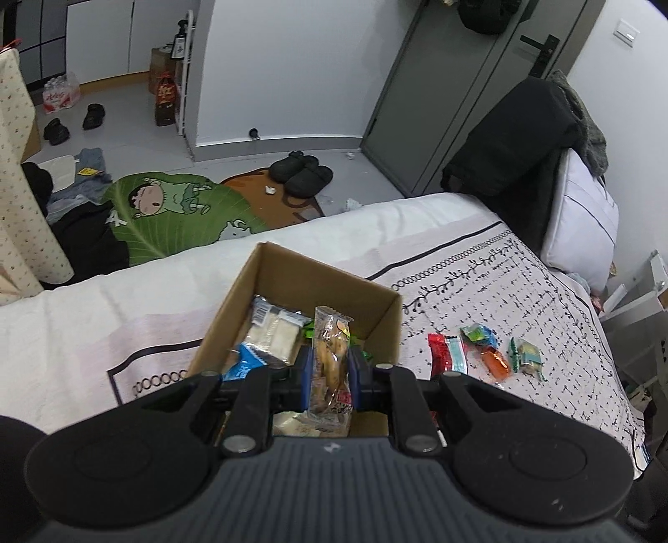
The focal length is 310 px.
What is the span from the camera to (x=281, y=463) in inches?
2.11

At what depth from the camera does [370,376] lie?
107 millimetres

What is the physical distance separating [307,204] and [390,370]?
1129 millimetres

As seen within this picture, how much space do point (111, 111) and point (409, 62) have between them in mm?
1625

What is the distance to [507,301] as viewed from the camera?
468mm

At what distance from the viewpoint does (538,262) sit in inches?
21.71

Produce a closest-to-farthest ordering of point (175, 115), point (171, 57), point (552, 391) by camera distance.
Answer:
point (552, 391), point (171, 57), point (175, 115)

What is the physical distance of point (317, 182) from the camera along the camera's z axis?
1.220 meters

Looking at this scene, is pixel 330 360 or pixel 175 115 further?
pixel 175 115

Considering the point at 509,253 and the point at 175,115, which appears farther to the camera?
the point at 175,115

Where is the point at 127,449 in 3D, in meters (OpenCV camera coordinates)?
(-0.044, 0.037, 0.049)

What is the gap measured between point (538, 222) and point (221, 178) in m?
1.092

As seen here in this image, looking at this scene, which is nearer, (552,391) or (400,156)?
(552,391)

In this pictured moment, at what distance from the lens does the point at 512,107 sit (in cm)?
52.8

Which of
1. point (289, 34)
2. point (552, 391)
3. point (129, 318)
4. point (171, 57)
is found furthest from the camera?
point (171, 57)

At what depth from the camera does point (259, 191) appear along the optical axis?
1143 millimetres

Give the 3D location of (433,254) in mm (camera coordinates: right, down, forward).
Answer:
(166, -39, 484)

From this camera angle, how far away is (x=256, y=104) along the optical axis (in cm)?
111.5

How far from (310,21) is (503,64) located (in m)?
0.756

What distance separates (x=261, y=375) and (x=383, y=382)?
0.041 meters

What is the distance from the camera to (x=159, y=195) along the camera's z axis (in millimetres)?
987

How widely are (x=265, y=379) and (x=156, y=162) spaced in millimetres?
1338

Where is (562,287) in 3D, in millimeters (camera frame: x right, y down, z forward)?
(484, 19, 518)
